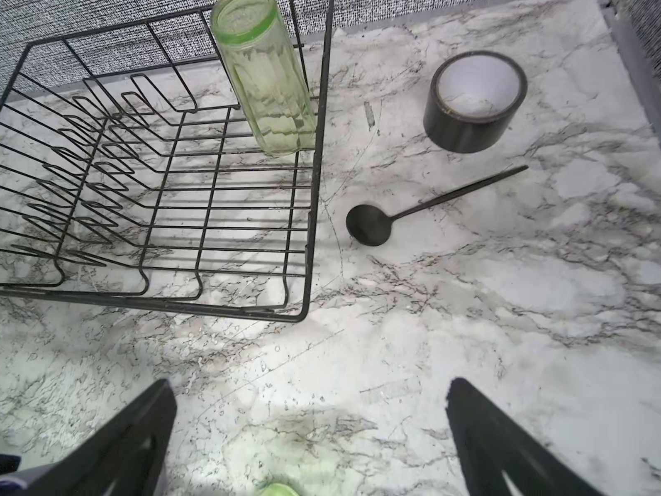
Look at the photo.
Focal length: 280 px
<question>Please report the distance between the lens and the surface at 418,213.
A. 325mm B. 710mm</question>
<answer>A</answer>
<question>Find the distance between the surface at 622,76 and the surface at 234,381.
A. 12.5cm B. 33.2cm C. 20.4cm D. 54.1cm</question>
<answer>D</answer>
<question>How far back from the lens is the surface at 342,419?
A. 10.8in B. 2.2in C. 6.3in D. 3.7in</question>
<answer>A</answer>
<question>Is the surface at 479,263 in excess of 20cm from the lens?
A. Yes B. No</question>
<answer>A</answer>
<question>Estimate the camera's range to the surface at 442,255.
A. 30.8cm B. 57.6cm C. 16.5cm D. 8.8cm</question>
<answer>A</answer>
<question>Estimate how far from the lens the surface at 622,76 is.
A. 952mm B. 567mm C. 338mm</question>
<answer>C</answer>
